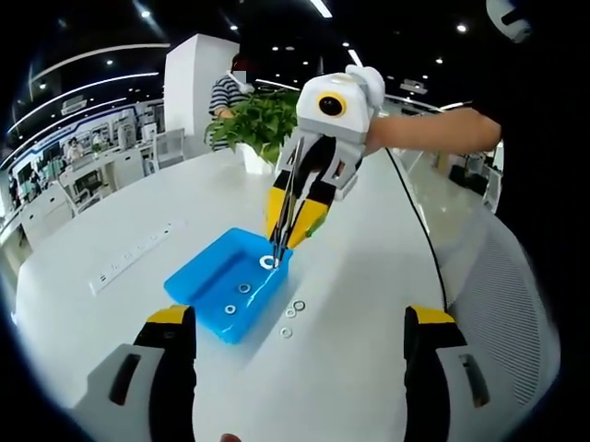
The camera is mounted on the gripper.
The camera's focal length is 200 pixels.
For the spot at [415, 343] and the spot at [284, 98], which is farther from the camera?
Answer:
The spot at [284, 98].
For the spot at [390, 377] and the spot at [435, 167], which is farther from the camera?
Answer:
The spot at [435, 167].
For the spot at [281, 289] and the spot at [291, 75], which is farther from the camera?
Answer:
The spot at [291, 75].
